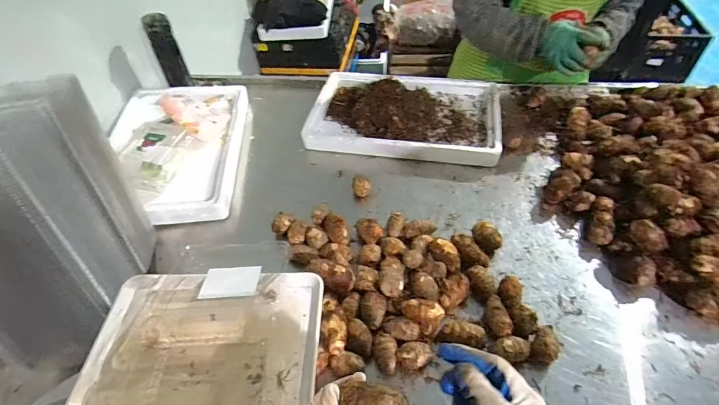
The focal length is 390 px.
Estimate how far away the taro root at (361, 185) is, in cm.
83.9
